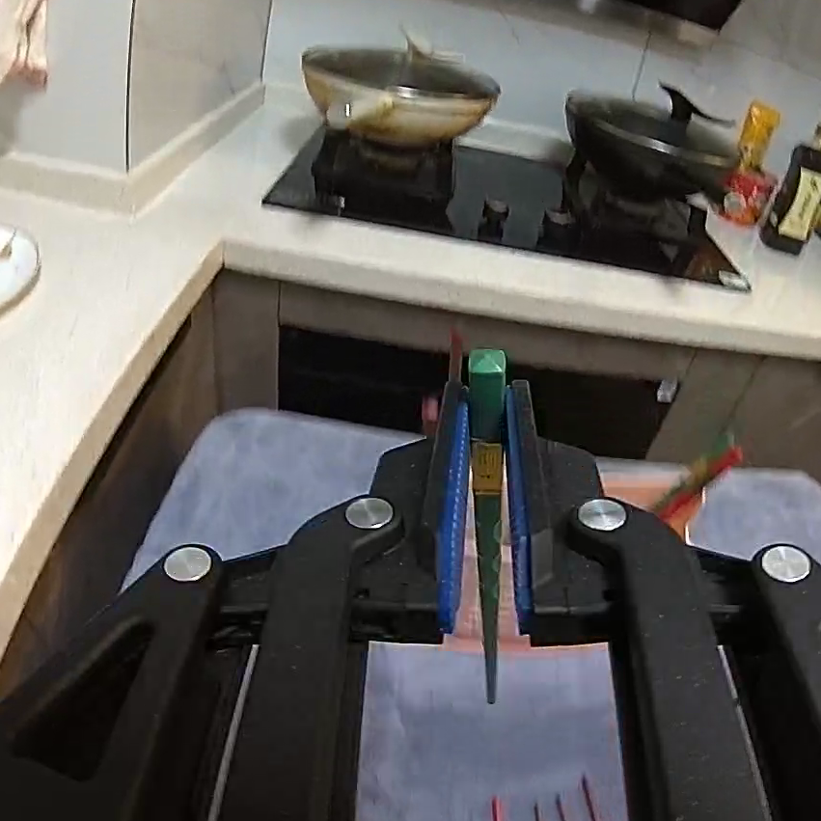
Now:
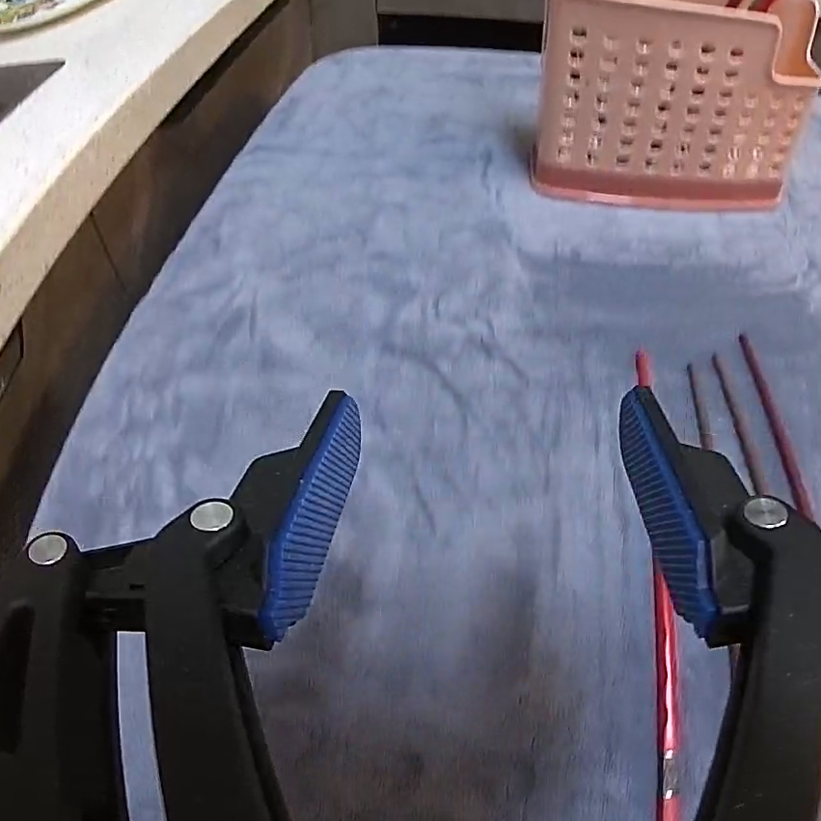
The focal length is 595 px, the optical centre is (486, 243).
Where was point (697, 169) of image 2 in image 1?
hidden
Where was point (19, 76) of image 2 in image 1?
out of view
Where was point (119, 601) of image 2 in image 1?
on the gripper
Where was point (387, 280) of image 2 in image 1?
hidden
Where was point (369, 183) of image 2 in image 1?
hidden
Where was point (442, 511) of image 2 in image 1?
out of view
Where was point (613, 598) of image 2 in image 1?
out of view
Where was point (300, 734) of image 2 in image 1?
out of view
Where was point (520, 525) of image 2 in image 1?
out of view
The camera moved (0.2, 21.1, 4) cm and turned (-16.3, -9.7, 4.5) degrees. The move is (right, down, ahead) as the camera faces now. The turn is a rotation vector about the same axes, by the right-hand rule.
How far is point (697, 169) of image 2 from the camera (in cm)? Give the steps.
Match in image 1: hidden, so can't triangulate
Estimated depth: about 37.2 cm
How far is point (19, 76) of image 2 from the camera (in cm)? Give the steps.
Match in image 1: out of view, so can't triangulate
Estimated depth: about 37.5 cm
